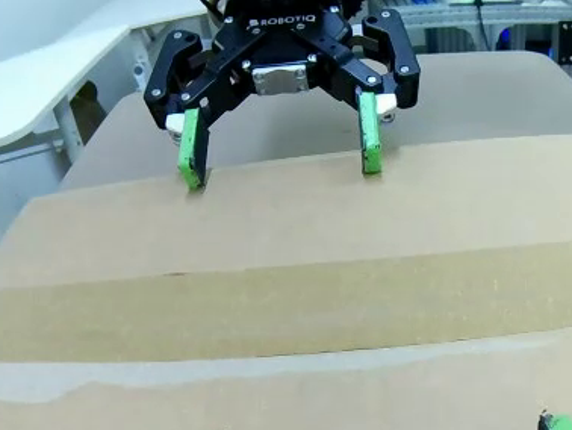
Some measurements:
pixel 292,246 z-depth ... 240 millimetres
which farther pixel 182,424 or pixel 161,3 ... Pixel 161,3
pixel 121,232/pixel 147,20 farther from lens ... Pixel 147,20
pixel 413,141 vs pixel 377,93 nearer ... Pixel 377,93
